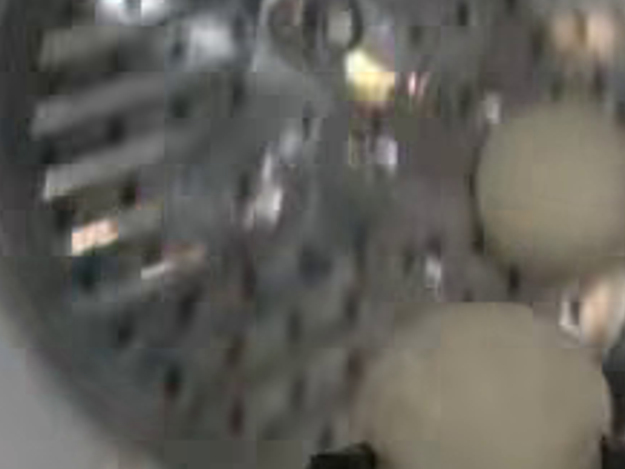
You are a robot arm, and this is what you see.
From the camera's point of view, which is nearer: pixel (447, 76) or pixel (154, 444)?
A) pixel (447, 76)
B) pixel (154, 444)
B) pixel (154, 444)
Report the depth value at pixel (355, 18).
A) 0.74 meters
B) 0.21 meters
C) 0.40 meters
C) 0.40 meters
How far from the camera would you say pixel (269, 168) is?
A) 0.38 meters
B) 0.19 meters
A) 0.38 meters
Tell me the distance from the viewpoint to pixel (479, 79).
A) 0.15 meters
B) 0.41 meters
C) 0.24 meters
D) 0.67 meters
B) 0.41 meters
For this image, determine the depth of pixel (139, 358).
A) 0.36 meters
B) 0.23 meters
A) 0.36 meters
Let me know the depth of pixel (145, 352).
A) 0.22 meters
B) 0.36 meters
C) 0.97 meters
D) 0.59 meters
B) 0.36 meters
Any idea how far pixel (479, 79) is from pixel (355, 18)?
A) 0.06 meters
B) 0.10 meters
A) 0.06 meters
